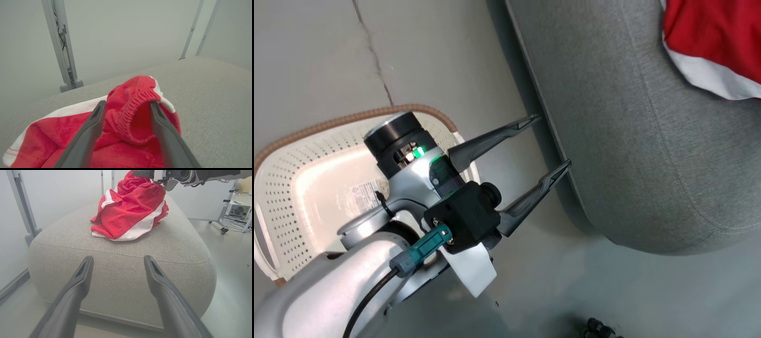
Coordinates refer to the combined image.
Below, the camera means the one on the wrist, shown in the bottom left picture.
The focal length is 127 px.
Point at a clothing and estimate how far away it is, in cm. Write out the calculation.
Position in the image: (130, 211)
Opposite edges: (108, 190), (146, 232)
Size in the image = sqrt((146 - 108)^2 + (232 - 190)^2) = 57 px
Real size: about 16.0 cm
Depth = focal length * real size / size in the image = 127 * 16.0 / 57 = 35.6 cm
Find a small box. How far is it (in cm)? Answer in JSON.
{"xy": [237, 208], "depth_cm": 185.9}
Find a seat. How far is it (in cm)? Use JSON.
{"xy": [183, 244], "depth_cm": 33.0}
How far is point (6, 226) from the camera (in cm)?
52.7
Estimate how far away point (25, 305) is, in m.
0.55
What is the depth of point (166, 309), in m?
0.07
